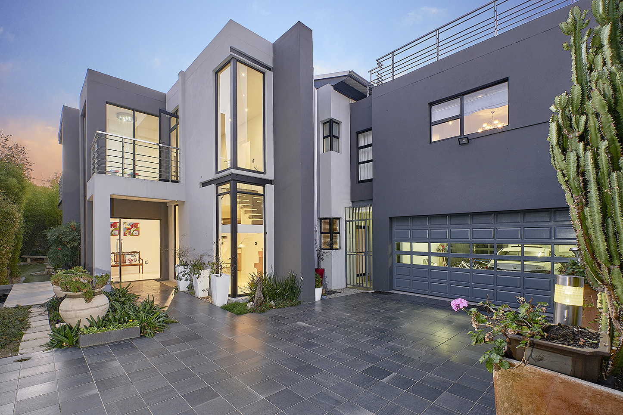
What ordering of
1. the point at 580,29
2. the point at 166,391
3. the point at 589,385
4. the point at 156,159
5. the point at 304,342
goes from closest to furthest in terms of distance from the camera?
1. the point at 589,385
2. the point at 580,29
3. the point at 166,391
4. the point at 304,342
5. the point at 156,159

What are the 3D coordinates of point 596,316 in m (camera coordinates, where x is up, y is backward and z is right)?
(-1.50, -3.98, 3.93)

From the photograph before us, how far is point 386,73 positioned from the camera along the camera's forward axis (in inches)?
361

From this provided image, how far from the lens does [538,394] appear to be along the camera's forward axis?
7.07ft

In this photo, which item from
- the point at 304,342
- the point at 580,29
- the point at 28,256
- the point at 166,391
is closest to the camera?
the point at 580,29

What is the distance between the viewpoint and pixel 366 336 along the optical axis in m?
5.00

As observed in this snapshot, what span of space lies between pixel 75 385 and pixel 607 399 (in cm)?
499

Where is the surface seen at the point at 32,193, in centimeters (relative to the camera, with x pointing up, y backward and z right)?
(90, -1806, -1743)

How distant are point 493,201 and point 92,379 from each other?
8064mm

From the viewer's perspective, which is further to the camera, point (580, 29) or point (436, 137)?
point (436, 137)

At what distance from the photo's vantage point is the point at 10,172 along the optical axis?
403 inches

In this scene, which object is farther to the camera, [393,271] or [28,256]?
[28,256]

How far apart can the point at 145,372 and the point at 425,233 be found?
23.4ft

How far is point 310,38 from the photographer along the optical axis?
798cm

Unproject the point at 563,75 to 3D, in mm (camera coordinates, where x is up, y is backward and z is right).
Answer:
(2715, -5945, 5187)

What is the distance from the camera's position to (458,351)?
4.39 metres

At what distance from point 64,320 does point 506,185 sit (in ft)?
30.0

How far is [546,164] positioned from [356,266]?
229 inches

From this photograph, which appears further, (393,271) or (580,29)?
(393,271)

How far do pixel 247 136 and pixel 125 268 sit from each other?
7.76m

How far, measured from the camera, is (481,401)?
304 cm

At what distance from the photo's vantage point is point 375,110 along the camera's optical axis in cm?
913

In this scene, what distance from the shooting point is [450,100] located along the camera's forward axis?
7.73 meters
